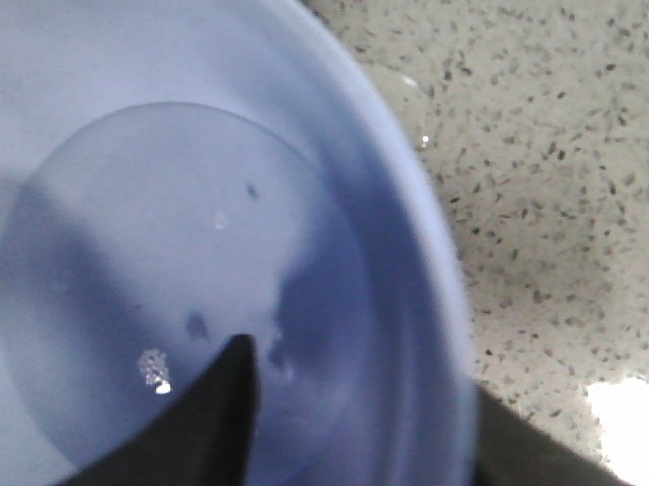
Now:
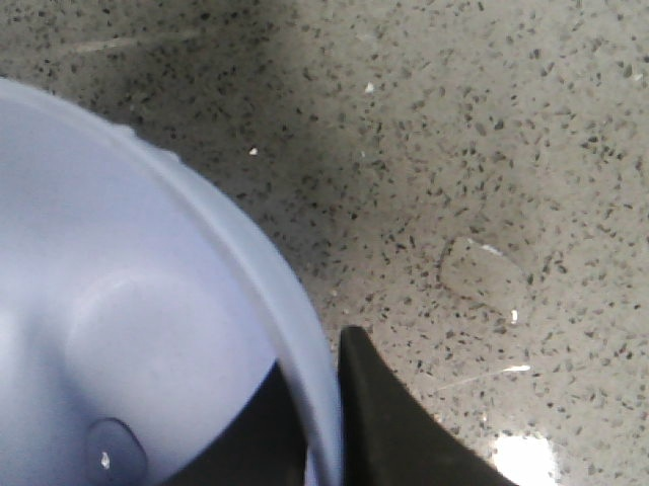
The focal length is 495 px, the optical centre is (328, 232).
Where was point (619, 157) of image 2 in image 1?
out of view
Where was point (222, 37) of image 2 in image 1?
out of view
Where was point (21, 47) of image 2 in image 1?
out of view
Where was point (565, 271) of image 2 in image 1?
[472, 75]
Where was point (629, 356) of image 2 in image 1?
[564, 158]
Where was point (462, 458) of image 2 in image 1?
on the gripper
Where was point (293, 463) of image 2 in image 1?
on the gripper
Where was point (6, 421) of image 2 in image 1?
out of view
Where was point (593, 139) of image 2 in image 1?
out of view
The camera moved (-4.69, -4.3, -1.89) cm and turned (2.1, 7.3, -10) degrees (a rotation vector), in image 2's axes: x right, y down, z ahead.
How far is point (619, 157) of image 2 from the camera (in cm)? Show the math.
Same point in image 1: out of view, so can't triangulate
Estimated depth ≈ 15.5 cm
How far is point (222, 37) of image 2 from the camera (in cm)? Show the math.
Same point in image 1: out of view, so can't triangulate
Estimated depth ≈ 16.7 cm
